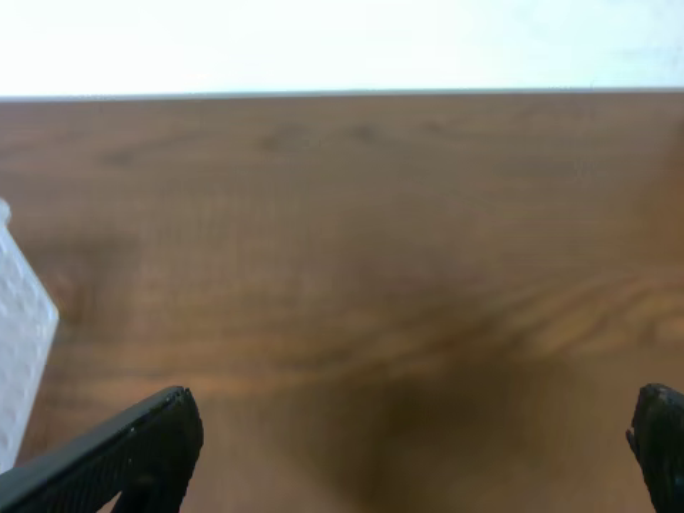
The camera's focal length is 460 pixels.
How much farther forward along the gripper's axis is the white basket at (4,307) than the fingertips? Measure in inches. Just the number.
5.5
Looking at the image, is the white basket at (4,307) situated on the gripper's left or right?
left
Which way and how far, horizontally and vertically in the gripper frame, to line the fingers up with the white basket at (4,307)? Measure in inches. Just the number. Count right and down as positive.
[-8.6, 2.3]
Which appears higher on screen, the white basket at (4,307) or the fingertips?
the white basket at (4,307)
